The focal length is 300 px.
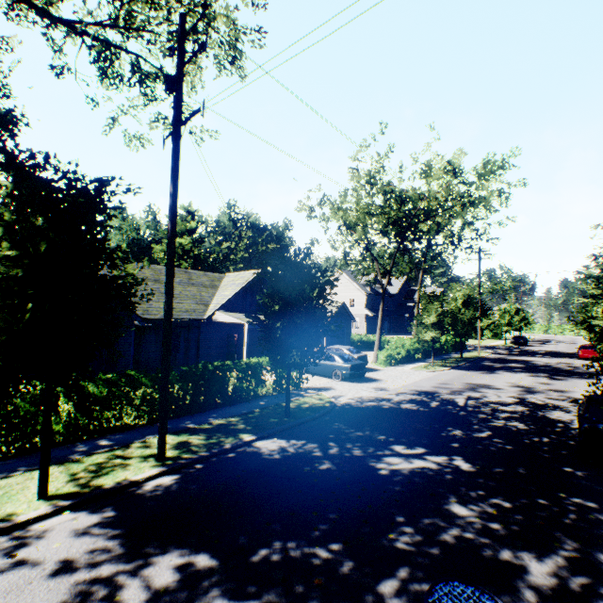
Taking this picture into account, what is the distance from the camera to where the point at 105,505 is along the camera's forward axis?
20.1 ft

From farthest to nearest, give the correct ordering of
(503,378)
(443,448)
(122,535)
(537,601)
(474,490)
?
1. (503,378)
2. (443,448)
3. (474,490)
4. (122,535)
5. (537,601)

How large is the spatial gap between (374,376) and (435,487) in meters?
13.0

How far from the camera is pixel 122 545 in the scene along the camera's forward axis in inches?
199

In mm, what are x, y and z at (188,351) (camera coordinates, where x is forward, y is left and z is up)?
(22047, 8233, -3686)

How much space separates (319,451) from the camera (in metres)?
8.79

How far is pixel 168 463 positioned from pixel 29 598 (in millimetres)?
3576

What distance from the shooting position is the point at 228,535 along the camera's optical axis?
5.36m

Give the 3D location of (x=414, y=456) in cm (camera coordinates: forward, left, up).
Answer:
(864, -323, -444)

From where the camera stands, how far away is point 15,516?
5543 millimetres

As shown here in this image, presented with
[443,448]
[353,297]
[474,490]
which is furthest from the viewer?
[353,297]

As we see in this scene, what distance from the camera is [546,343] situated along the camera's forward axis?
56.2 meters

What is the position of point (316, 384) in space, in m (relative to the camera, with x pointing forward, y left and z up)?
(17.17, -0.83, -4.75)

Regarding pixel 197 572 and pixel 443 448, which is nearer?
pixel 197 572

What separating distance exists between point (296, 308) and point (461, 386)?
12.8m

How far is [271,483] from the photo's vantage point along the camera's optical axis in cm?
705

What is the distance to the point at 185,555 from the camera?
16.1ft

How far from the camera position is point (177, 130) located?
320 inches

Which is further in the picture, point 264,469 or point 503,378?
point 503,378

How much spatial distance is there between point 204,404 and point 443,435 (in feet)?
28.5

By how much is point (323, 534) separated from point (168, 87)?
11.0m

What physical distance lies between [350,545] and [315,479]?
215 centimetres

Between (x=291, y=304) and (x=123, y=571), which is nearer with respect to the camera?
(x=123, y=571)
